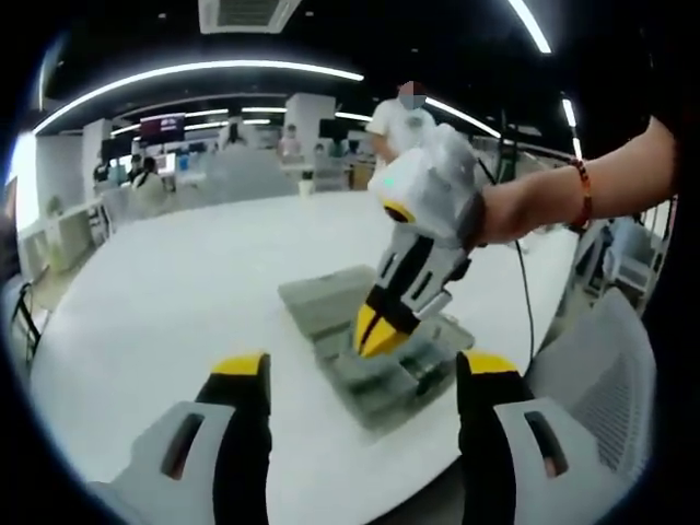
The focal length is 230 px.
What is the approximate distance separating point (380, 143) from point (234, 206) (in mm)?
1119

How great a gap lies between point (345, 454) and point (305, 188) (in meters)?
1.13

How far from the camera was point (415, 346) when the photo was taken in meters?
0.25

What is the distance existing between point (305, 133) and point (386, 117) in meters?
3.49

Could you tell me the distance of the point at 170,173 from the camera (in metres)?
2.03

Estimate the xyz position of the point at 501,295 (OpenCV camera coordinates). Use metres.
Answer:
(0.299, 0.084, 0.420)

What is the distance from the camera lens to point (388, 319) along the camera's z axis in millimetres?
192

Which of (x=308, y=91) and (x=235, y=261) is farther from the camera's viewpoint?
(x=308, y=91)

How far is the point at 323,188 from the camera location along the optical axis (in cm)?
318.1

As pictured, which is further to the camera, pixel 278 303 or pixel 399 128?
pixel 399 128

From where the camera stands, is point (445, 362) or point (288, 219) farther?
point (288, 219)

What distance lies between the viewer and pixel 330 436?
0.18 m

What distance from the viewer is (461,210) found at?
147 millimetres

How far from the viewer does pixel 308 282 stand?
14.27 inches

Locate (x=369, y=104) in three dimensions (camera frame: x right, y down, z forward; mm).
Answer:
(203, -3230, 4203)

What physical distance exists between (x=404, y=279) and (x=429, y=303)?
0.04m

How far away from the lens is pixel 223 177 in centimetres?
102.8
